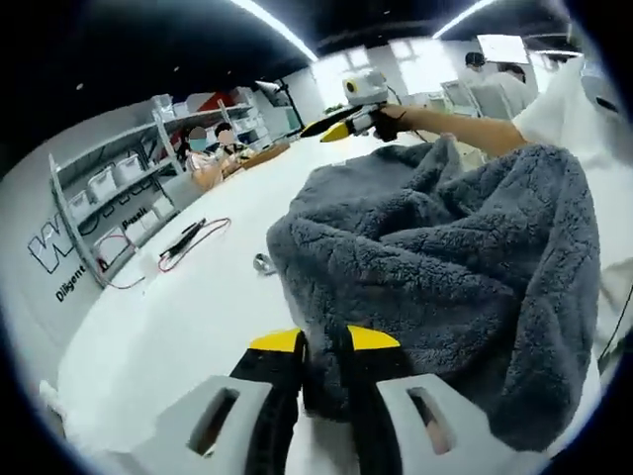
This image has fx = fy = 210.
What's the camera depth reading for the surface at (379, 365)?
Answer:
6.7 centimetres.
Depth estimate for the surface at (378, 363), please.
Answer:
6.8 centimetres.
How far off is the surface at (275, 377) from whoever took this picture?
Answer:
6.3 centimetres.
From this vantage point, how far off is the surface at (400, 369)?
Answer:
6.3 centimetres.
What is the distance between the camera and the surface at (388, 370)?
Answer:
6.4 centimetres.
Checking: how far is the surface at (400, 369) from the surface at (374, 376)?
Answer:
1.0 centimetres.
dist the surface at (275, 377) to the surface at (388, 370)?
Answer:
4.2 centimetres.
Guess how far the surface at (374, 376) is from the lens.
Answer:
6.2 centimetres.
